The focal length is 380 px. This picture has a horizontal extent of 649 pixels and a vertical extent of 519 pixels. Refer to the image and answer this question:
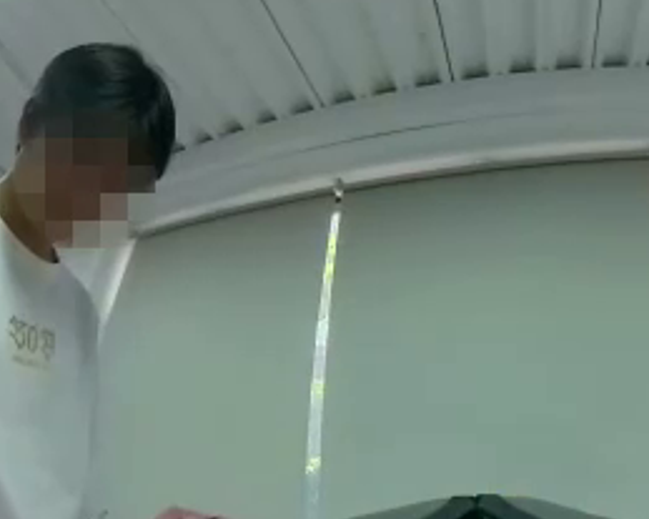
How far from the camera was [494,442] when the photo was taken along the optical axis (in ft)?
3.939

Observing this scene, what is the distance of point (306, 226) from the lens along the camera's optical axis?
209.7cm

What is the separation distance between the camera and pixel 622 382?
1.055 meters

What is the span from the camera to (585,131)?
4.808 ft

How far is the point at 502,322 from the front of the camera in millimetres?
1391

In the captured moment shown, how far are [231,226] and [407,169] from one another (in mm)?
1089

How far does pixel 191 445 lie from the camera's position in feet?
6.034

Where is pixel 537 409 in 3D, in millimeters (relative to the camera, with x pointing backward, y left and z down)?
(-1174, -758, 560)

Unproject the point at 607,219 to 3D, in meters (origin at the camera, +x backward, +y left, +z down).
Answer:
(-1.364, -1.213, -0.220)

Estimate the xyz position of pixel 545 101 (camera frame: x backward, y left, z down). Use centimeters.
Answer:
(-151.3, -95.2, -77.5)

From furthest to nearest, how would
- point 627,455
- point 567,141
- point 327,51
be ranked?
point 327,51
point 567,141
point 627,455

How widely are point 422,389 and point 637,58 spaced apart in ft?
6.197

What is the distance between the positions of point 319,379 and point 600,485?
1229 mm

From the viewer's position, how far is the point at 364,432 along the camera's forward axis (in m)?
1.460

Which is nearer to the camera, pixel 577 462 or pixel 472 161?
pixel 577 462

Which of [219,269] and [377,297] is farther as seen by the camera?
[219,269]

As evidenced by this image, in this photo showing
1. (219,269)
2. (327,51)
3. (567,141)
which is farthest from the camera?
(219,269)

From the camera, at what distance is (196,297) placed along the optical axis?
2248 millimetres

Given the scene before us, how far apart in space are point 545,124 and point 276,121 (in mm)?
1433

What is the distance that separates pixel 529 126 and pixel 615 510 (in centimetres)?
169.2

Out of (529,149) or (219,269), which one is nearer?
(529,149)

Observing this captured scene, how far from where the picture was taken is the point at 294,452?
1.567 m

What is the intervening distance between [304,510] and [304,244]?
125.8 centimetres
